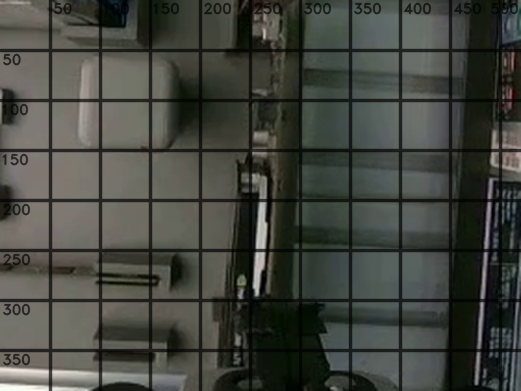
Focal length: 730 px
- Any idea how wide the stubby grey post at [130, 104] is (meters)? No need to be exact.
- Approximately 0.03m.
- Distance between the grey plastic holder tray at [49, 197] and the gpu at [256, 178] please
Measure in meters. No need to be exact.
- Just about 0.12m.
